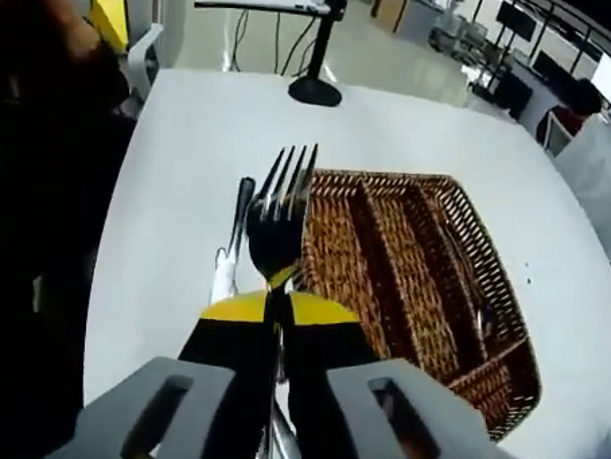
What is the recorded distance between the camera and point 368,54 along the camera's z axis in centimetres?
304.8

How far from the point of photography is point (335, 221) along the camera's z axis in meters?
0.339

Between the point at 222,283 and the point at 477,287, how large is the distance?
316mm

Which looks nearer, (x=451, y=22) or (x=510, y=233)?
(x=510, y=233)

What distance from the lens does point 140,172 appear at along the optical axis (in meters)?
0.307

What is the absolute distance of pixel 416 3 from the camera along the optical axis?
11.218ft

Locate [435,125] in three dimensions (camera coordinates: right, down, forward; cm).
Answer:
(30.1, -21.9, 56.9)

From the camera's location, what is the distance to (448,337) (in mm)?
283

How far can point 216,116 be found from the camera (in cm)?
40.1

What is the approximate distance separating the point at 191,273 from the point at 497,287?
1.188 ft

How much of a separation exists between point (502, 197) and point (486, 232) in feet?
0.764

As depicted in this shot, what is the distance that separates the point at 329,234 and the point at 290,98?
28.8cm

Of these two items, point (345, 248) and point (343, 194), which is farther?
point (343, 194)

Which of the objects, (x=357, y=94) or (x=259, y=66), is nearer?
(x=357, y=94)

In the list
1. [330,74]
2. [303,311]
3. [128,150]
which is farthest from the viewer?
[330,74]

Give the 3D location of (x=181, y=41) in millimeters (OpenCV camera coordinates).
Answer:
(-1197, -1795, 2124)

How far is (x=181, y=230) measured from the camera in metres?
0.283

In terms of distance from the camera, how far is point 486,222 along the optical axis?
42.3cm

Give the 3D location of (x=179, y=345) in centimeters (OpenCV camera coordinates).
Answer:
(-10.6, 10.9, 22.2)

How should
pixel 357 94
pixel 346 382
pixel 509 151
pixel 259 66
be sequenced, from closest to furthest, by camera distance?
pixel 346 382 → pixel 357 94 → pixel 509 151 → pixel 259 66

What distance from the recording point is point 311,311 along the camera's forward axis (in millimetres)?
106

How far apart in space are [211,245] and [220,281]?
42mm

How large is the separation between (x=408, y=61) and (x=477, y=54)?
2301mm
